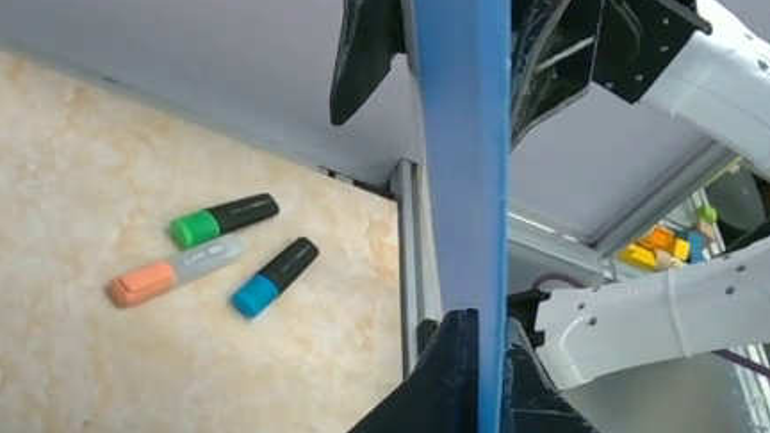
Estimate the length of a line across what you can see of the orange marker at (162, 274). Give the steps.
Real span ~ 11.5 cm
Edge pixels: (111, 297), (239, 242)
Span in pixels = sqrt((239 - 111)**2 + (297 - 242)**2) = 139 px
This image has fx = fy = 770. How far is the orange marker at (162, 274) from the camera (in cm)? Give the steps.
Depth = focal length * real span / span in pixels = 770 * 11.5 / 139 = 63.7 cm
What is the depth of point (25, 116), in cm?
62.2
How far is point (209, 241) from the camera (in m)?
0.645
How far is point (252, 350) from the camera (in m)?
0.621
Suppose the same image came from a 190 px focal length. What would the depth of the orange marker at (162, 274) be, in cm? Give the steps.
Depth = focal length * real span / span in pixels = 190 * 11.5 / 139 = 15.7 cm
